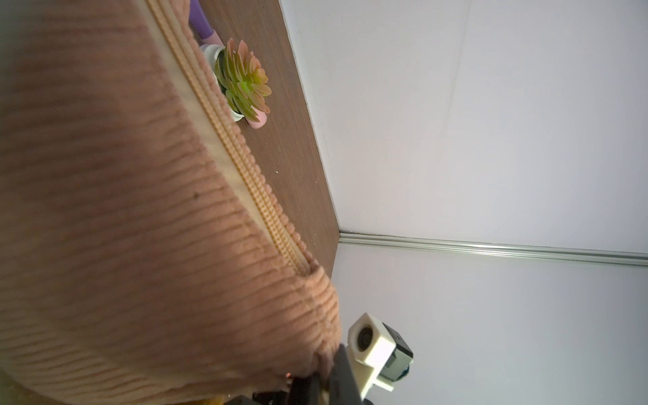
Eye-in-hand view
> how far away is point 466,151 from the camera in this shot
20.2 inches
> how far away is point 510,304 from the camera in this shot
24.8 inches
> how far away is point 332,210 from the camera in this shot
30.4 inches
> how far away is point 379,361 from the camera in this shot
7.4 inches
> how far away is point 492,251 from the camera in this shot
28.0 inches
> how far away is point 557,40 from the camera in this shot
13.6 inches
